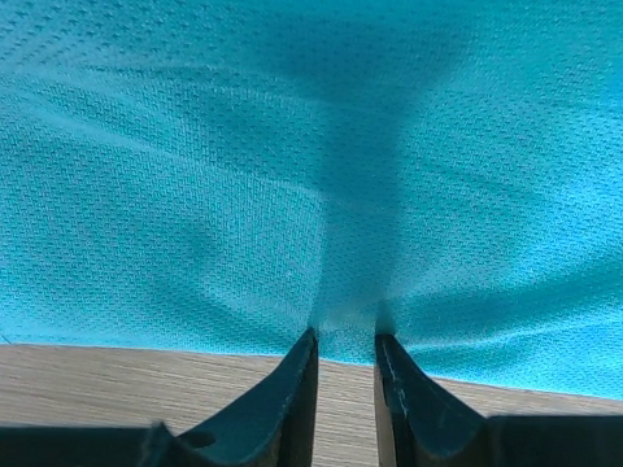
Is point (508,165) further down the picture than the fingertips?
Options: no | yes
no
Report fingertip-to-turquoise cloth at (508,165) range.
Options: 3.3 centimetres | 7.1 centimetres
7.1 centimetres
